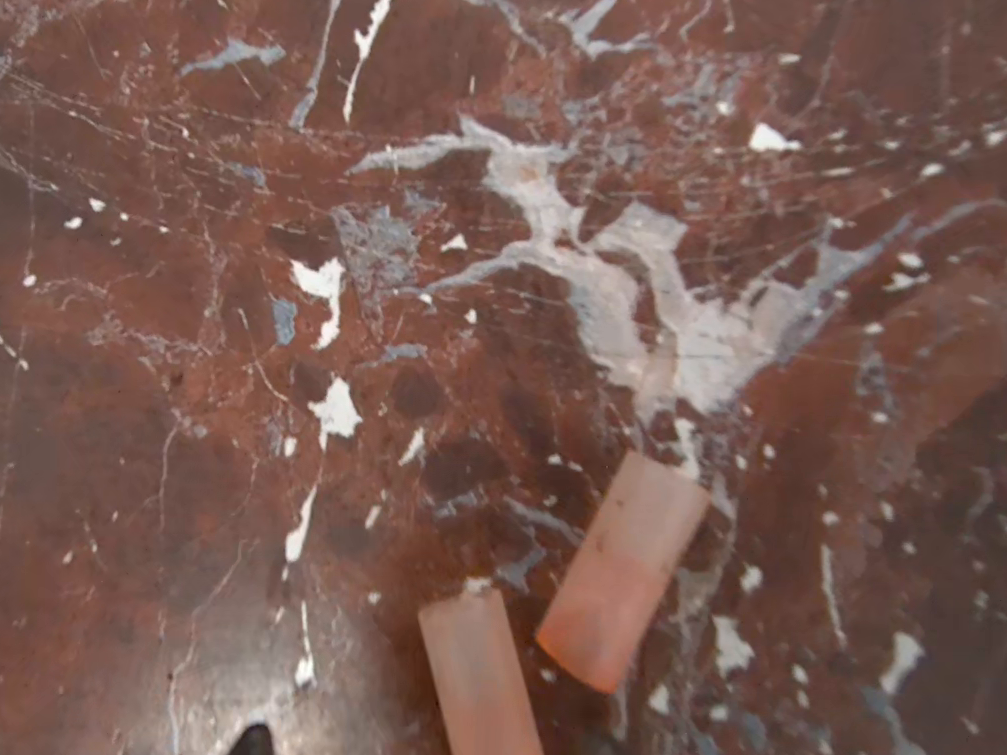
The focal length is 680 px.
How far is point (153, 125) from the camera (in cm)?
14.2
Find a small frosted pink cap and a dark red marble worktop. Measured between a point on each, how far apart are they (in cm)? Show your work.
Small frosted pink cap: at (487, 717), depth ≈ 11.5 cm
Dark red marble worktop: at (937, 77), depth ≈ 12.4 cm
Offset across the image ≈ 13.5 cm
Depth offset = 12.4 − 11.5 = 0.9 cm
Distance = √(offset across the image² + depth offset²) = √(13.5² + 0.9²) = 13.5 cm
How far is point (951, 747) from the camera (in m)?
0.12
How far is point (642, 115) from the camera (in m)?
0.13
